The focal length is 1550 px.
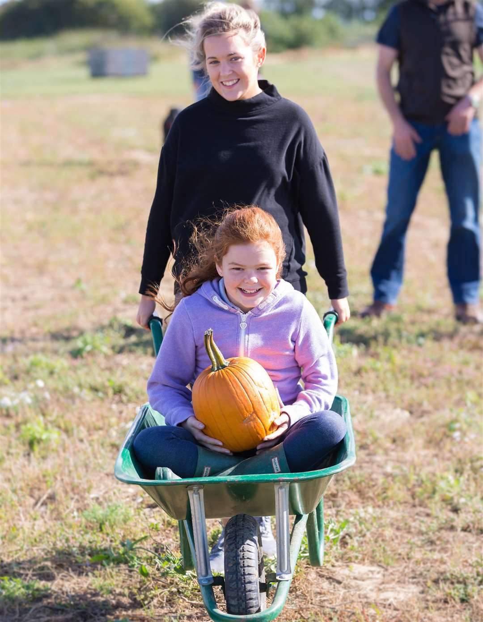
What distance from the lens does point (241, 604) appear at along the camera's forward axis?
15.8 ft

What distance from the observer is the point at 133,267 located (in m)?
16.5

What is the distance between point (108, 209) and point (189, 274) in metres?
15.8

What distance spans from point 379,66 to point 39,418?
4.80 m

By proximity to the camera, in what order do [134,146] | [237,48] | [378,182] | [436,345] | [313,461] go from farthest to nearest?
[134,146]
[378,182]
[436,345]
[237,48]
[313,461]

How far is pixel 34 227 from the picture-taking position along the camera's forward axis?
66.0 ft

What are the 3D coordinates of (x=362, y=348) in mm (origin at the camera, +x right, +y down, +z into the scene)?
(922, 284, 11734)

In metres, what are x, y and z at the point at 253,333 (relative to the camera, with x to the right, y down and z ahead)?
(0.04, 0.08, 5.75)

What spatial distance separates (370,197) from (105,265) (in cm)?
741

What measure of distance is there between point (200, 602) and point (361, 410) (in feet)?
11.5

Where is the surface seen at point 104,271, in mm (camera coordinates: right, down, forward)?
(-1445, -417, 16297)

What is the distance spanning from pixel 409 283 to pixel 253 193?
8.92m

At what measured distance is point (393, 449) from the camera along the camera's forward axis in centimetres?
904

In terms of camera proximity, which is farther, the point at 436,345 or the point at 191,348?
the point at 436,345

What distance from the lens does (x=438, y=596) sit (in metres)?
6.50

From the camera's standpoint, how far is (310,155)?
21.6 feet

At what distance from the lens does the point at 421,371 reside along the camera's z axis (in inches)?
431

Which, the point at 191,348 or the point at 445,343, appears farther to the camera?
the point at 445,343

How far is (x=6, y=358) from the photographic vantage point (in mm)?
11734

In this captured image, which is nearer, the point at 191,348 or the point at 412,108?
the point at 191,348

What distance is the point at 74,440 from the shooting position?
29.9 ft

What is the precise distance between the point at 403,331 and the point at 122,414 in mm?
3334

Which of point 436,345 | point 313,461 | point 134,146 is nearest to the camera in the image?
point 313,461
